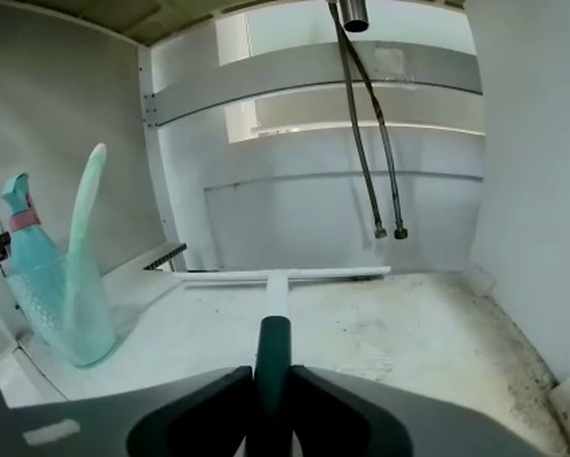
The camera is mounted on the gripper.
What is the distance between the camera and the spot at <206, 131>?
0.461 metres
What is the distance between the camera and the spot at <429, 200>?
0.406 metres
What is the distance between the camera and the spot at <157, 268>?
0.353 metres
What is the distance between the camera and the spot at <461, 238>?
0.405 metres
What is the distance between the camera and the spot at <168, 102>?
0.420 metres
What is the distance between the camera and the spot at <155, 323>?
0.167 metres
